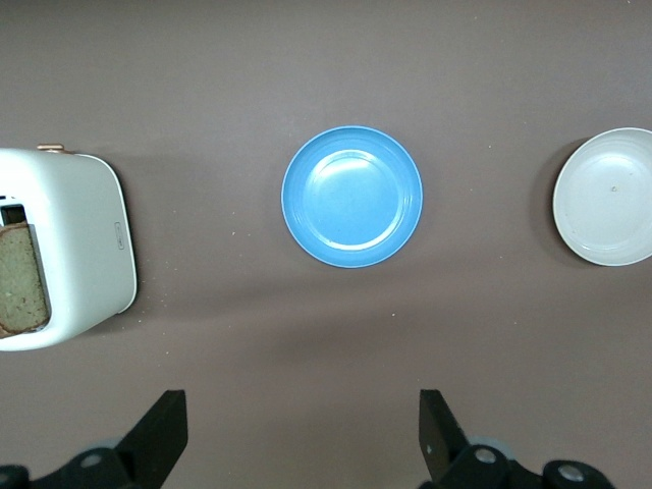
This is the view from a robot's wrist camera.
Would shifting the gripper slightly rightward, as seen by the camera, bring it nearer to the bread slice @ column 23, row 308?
No.
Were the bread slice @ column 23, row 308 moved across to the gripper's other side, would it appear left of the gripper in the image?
No.
